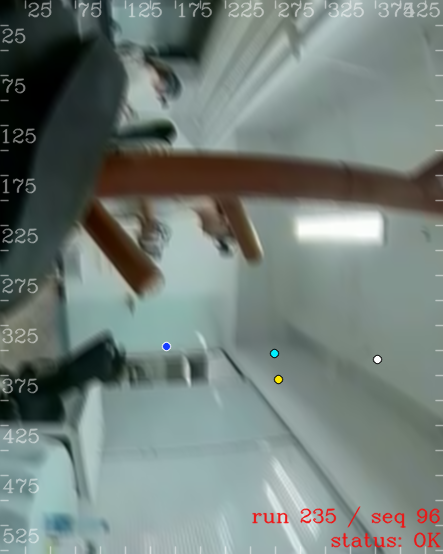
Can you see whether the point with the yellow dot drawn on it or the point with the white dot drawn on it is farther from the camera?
The point with the yellow dot drawn on it
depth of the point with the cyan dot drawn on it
Approximately 424 cm
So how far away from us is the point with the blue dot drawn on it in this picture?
Approximately 415 cm
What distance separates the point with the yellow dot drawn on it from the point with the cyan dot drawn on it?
Approximately 77 cm
